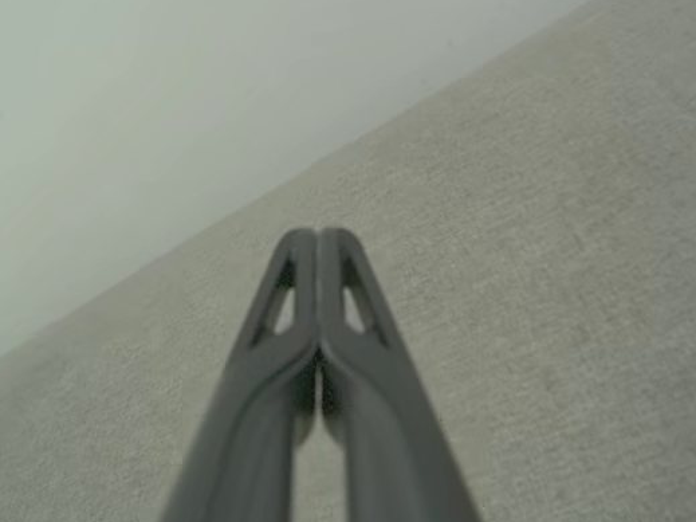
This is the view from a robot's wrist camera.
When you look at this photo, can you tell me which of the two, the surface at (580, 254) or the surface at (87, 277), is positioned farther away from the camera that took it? The surface at (87, 277)
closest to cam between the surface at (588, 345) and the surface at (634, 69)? The surface at (588, 345)
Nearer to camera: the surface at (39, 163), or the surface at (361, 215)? The surface at (361, 215)
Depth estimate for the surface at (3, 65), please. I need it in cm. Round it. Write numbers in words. Sixty-two centimetres
